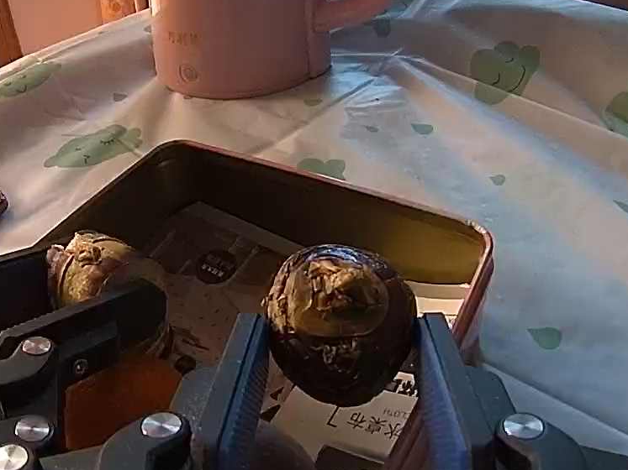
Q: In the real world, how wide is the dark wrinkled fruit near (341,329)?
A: approx. 3.6 cm
